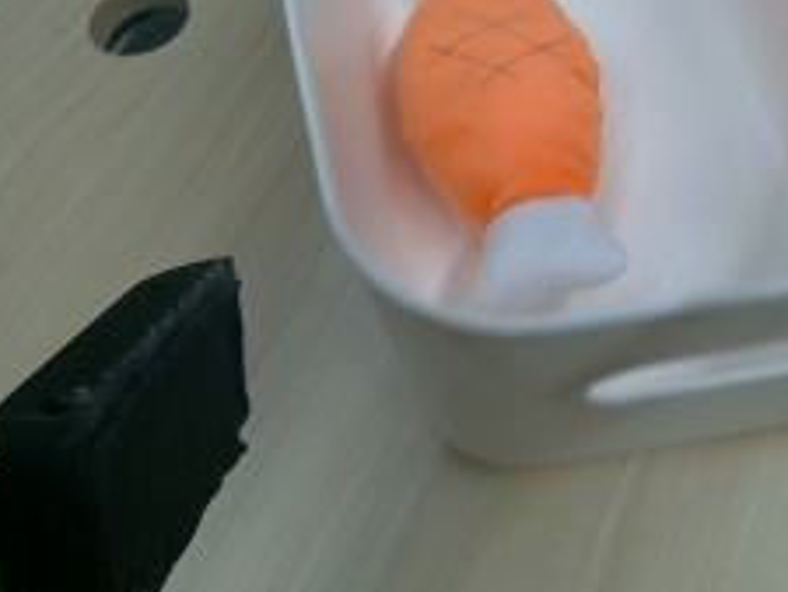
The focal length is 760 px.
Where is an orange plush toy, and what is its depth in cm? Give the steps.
Position in the image: (502, 110)
Opposite edges: (401, 136), (598, 109)
Span in pixels = sqrt((598 - 401)^2 + (136 - 109)^2) = 199 px
Actual span ≈ 7.3 cm
Depth = focal length * actual span / span in pixels = 760 * 7.3 / 199 = 27.9 cm
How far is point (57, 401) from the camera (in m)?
0.065
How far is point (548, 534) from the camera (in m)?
0.255
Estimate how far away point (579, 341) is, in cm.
14.8
